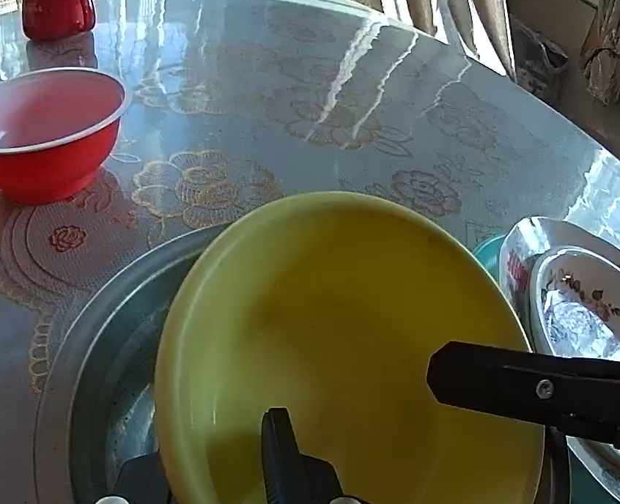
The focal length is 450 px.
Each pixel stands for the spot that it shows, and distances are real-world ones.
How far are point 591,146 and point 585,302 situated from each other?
0.438 metres

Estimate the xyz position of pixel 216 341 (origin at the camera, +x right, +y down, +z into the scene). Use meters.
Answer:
(-0.024, 0.023, 0.113)

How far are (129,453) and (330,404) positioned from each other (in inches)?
2.57

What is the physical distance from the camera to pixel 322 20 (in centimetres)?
65.2

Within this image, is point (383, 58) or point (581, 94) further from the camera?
point (581, 94)

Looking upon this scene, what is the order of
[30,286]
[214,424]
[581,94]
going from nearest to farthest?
[214,424] → [30,286] → [581,94]

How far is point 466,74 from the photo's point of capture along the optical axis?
0.617 meters

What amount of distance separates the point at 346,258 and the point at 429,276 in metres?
0.028

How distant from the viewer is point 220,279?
0.105 meters

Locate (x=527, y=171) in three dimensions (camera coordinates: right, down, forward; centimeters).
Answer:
(22.2, -8.5, 41.5)

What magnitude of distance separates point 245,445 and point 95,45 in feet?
1.608

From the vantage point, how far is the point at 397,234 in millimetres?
137

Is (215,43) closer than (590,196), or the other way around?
(590,196)

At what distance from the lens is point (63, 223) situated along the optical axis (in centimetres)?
22.6

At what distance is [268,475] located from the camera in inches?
3.39

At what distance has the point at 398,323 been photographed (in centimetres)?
14.6

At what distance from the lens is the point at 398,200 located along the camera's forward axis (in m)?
0.311

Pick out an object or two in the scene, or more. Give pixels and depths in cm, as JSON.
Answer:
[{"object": "steel basin", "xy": [111, 369], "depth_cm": 12.6}, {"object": "yellow bowl", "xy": [344, 347], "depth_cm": 14.2}]
